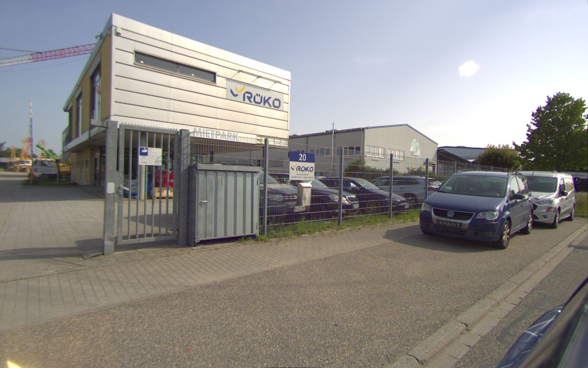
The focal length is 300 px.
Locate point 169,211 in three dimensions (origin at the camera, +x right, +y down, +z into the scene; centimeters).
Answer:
(-222, 55, 558)

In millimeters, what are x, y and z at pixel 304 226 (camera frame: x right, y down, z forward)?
(371, 1093, 7566)

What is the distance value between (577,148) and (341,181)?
1386 cm

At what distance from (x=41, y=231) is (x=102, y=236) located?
5.83ft

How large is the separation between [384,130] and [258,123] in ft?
84.3

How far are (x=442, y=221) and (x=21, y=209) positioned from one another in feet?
43.6

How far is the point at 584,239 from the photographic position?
7899 mm

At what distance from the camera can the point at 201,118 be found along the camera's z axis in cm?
1578

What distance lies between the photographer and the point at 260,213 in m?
6.73

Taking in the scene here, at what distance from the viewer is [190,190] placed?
5736 millimetres

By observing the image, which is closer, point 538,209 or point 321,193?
point 321,193

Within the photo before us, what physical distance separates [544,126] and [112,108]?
65.4ft

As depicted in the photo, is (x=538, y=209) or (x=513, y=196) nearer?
(x=513, y=196)

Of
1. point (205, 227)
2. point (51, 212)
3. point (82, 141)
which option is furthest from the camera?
point (82, 141)

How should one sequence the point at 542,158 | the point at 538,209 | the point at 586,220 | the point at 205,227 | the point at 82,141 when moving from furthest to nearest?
1. the point at 82,141
2. the point at 542,158
3. the point at 586,220
4. the point at 538,209
5. the point at 205,227

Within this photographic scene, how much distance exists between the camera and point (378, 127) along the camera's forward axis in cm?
3844

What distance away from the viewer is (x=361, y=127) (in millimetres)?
36822

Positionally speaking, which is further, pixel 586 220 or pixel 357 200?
pixel 586 220

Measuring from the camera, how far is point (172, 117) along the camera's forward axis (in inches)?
584

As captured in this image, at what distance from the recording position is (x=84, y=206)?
1176 cm

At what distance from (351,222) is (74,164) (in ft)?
120

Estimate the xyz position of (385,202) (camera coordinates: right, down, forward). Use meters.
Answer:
(3.27, 0.74, 10.43)

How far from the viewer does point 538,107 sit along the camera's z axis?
1500 centimetres
